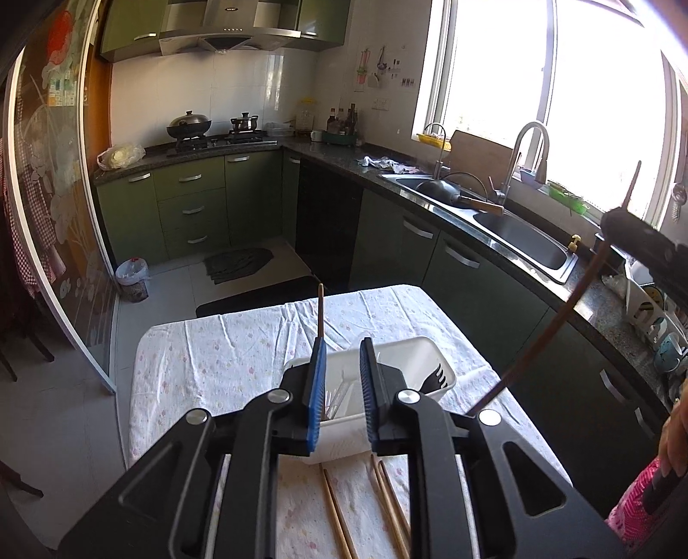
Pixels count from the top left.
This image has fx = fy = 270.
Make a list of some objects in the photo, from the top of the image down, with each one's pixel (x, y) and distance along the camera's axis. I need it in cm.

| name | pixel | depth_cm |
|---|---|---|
| silver cooking pot | [246, 123] | 155.0 |
| silver cooking pot | [191, 125] | 127.9 |
| wooden cutting board | [483, 158] | 103.7 |
| metal faucet | [541, 172] | 64.3 |
| stainless steel sink | [544, 253] | 82.6 |
| black floor mat | [233, 265] | 175.2 |
| trash bin | [132, 275] | 126.5 |
| black floor mat | [303, 288] | 162.8 |
| white plastic basket | [417, 358] | 24.8 |
| black fork | [436, 380] | 22.3 |

